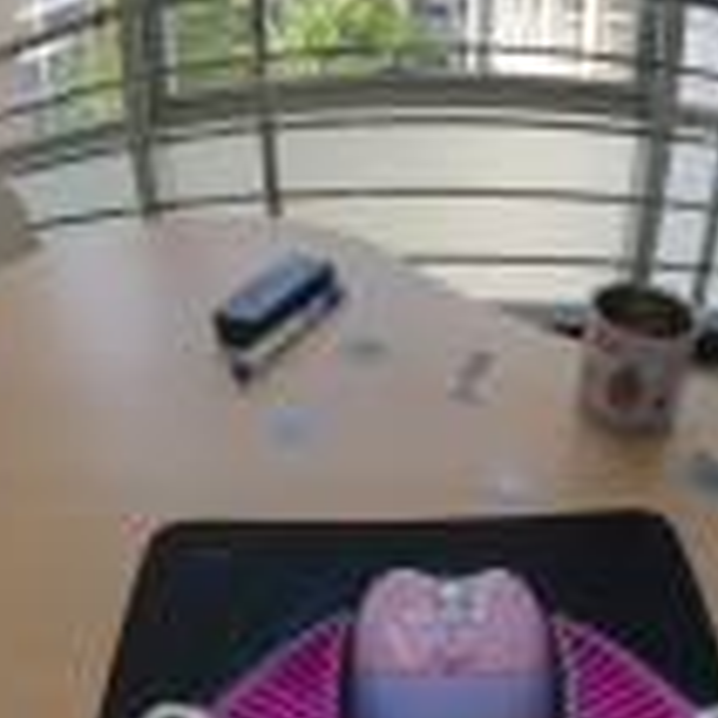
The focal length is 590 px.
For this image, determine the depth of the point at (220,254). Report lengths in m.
0.66 meters

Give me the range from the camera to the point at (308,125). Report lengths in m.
1.53 meters

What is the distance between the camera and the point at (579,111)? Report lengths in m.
1.48 meters

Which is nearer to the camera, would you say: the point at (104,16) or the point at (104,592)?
the point at (104,592)

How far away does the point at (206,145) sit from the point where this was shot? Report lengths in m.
1.63 meters

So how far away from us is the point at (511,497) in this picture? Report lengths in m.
0.32 meters

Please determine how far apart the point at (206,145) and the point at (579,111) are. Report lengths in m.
1.07 meters

